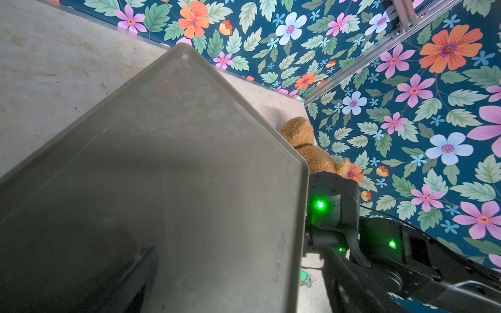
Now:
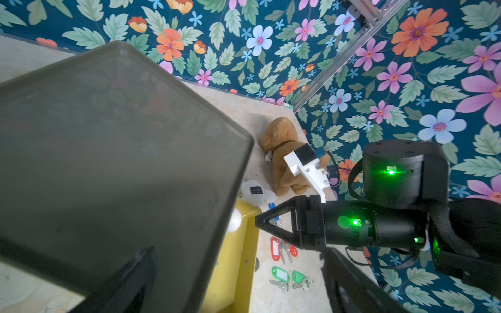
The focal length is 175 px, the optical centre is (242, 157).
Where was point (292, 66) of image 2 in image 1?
[314, 60]
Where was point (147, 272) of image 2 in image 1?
on the gripper
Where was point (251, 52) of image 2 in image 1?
[278, 41]
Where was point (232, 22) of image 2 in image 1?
[267, 5]
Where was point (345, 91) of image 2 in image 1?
[361, 95]
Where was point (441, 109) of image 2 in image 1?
[453, 132]
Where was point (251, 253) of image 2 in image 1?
hidden
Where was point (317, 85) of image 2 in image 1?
[333, 82]
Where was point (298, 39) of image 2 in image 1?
[329, 33]
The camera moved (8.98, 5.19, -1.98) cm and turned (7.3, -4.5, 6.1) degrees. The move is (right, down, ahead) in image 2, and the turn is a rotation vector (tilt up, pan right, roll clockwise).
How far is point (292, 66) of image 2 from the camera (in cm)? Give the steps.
In image 1: (314, 60)
Lens distortion: small, but non-square pixels can throw off triangulation
Depth ≈ 67.6 cm
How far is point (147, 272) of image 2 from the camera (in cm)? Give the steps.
In image 1: it moves with the camera, so can't triangulate
Depth ≈ 8.0 cm
